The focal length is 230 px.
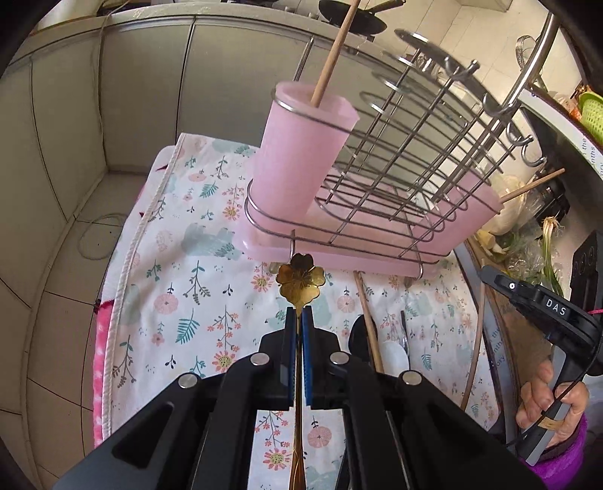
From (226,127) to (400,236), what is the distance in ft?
2.536

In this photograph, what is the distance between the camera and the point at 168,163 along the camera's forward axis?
0.267m

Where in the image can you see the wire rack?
(433,162)

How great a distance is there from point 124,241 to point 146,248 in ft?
0.118

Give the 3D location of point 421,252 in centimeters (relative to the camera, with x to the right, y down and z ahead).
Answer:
(14.2, -0.4, 24.7)

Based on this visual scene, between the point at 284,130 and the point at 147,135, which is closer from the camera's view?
the point at 284,130

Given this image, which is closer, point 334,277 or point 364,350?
point 364,350

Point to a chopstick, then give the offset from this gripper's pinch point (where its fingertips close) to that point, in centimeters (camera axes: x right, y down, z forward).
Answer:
(368,324), offset (7.1, 3.6, 9.5)

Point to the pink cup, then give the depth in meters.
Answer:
[302, 151], 0.142 meters

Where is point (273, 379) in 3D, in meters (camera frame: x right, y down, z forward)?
(-0.009, 0.044, 0.074)

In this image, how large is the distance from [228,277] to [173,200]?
0.390 ft

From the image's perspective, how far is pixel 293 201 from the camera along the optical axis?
187 millimetres

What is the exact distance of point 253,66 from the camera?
1.857 ft

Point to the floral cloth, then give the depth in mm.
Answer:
[181,302], 183 mm

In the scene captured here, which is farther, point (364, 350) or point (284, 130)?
point (364, 350)

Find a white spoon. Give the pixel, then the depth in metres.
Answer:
(394,354), 0.222 metres

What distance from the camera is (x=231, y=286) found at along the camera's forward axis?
211 mm

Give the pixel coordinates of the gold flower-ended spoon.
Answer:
[300, 277]

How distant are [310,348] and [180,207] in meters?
0.223

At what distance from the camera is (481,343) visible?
10.66 inches

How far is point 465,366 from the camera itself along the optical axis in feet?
0.805

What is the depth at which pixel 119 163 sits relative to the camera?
76.3 cm

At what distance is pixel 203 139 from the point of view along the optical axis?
0.914 feet
